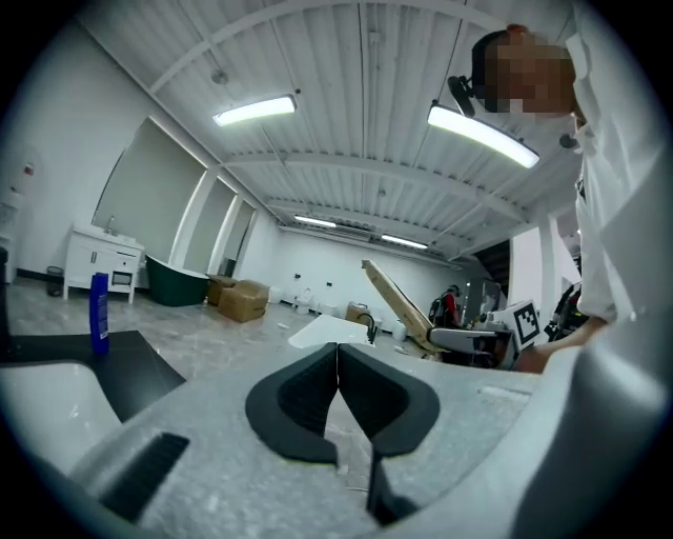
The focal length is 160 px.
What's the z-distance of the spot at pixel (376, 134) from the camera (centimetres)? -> Its depth is about 163.0 cm.
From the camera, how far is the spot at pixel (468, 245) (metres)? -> Looks like 3.274 m.
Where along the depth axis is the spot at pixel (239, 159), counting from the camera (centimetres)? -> Close to 244.5 cm.
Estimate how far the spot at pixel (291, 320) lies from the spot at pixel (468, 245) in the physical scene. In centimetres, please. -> Estimated: 476.2 cm.
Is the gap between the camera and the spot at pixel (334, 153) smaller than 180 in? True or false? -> true
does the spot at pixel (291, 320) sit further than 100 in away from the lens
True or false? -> true
